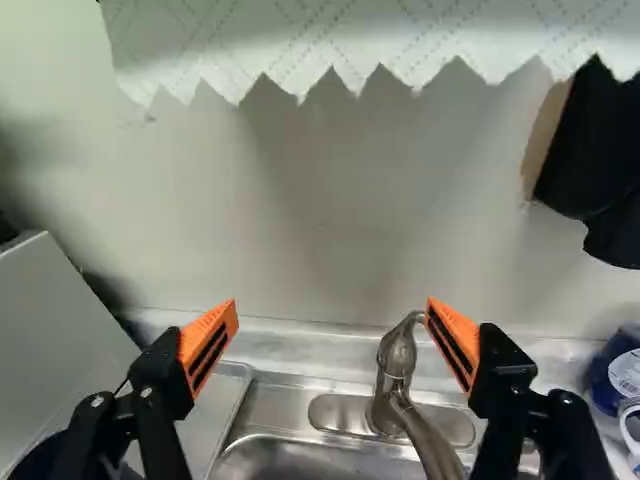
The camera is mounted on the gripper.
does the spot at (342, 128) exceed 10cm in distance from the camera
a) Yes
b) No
a)

